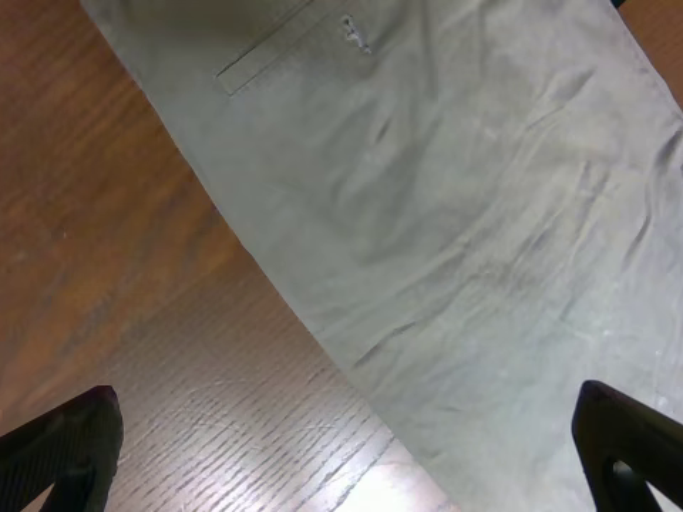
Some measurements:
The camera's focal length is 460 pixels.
From the viewpoint of this photo, pixel x=601, y=175 is 28cm away.
Pixel x=379, y=266 appears at a camera distance of 25cm.
The range from the camera to pixel x=585, y=192 is 28cm.
The depth of pixel x=528, y=482 is 31cm.
Looking through the camera, pixel x=588, y=420 is about 9cm away.
Pixel x=471, y=198 lies at roughly 26cm from the camera.
As the crow flies, pixel x=471, y=198 to pixel x=189, y=470 is 22cm.
